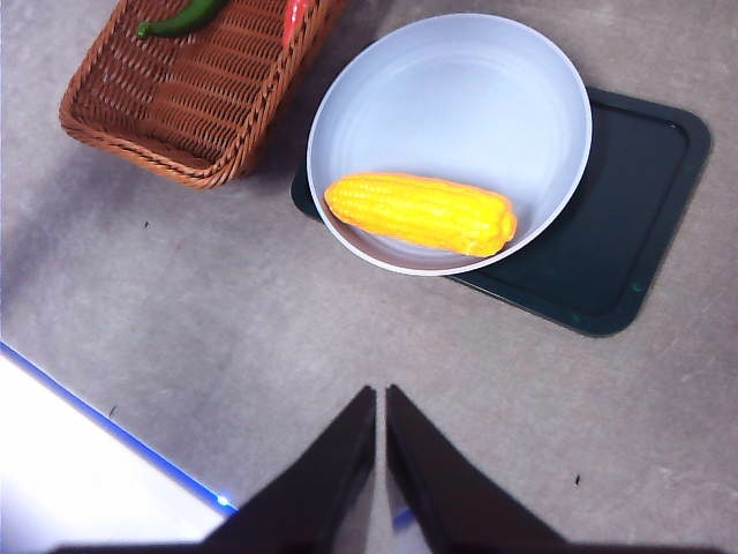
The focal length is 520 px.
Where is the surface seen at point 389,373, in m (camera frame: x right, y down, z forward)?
(0.008, 0.068, 0.362)

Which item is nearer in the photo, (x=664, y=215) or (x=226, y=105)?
(x=664, y=215)

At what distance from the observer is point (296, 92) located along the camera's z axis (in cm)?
44.8

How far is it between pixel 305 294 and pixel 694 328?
0.855 ft

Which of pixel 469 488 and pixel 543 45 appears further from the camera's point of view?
pixel 543 45

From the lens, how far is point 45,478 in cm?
41.5

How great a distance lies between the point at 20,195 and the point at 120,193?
4.79 inches

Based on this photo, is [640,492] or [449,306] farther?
[449,306]

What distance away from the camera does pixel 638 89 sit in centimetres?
36.5

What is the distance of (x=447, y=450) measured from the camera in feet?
0.287

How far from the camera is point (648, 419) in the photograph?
0.311 m

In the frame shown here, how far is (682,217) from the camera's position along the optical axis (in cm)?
33.4

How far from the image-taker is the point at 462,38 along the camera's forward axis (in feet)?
1.291

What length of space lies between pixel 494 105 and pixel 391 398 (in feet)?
1.049

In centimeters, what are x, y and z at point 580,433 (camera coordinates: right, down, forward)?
(12.4, 9.7, 32.0)

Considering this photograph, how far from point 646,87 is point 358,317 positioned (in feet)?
0.850

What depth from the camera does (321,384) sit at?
374mm
